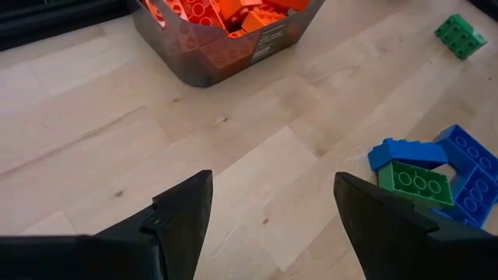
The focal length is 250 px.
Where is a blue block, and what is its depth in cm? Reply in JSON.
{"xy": [422, 155], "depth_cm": 24.6}
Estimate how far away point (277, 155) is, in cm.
24.6
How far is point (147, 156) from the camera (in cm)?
21.7
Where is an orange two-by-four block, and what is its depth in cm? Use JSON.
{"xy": [261, 18], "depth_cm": 25.8}
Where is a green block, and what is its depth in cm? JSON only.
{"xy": [464, 40], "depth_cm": 38.1}
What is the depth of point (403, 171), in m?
0.25
